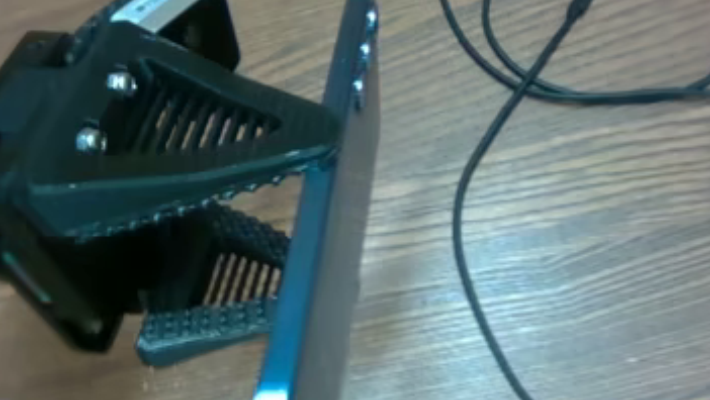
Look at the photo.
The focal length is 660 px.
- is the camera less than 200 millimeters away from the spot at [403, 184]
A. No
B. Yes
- A
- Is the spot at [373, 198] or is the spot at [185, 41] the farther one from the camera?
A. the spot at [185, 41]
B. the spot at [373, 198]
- B
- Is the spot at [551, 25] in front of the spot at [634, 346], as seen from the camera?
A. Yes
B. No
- B
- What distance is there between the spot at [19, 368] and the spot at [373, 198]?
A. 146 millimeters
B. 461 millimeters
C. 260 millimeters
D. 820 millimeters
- C
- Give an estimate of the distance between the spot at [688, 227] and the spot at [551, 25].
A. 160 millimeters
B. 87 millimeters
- A
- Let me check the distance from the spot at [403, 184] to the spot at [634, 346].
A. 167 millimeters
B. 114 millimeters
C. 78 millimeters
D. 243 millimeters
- A
